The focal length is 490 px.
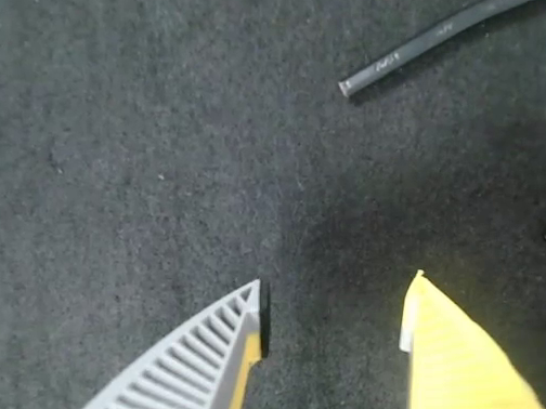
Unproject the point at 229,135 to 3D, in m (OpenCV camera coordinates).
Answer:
(-0.012, -0.019, 0.138)

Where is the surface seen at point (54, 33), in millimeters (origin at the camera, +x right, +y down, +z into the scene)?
(-60, -47, 140)

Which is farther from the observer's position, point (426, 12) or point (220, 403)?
point (426, 12)

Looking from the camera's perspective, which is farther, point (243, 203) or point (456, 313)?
point (243, 203)

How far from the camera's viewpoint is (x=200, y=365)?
0.095 meters

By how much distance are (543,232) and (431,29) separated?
0.062 m

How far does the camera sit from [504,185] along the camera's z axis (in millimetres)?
132

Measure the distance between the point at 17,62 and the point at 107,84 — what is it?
26 millimetres

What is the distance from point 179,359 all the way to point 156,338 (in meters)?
0.052

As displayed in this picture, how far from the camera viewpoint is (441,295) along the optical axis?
0.112 metres

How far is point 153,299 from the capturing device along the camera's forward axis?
14.5cm

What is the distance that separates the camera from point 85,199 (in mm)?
144

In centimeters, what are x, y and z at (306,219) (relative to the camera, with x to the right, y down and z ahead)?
(0.9, 0.4, 13.8)

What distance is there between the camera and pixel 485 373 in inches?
3.43

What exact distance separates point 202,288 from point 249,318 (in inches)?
1.40

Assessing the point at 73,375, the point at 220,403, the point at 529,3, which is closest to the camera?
the point at 220,403

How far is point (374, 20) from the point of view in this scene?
13.1 cm

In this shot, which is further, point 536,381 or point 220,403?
point 536,381

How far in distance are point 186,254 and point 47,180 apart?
0.045m

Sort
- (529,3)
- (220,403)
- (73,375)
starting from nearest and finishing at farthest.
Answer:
(220,403) → (529,3) → (73,375)

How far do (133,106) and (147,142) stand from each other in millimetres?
10

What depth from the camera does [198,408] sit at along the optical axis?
84 mm

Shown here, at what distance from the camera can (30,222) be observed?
0.146 m
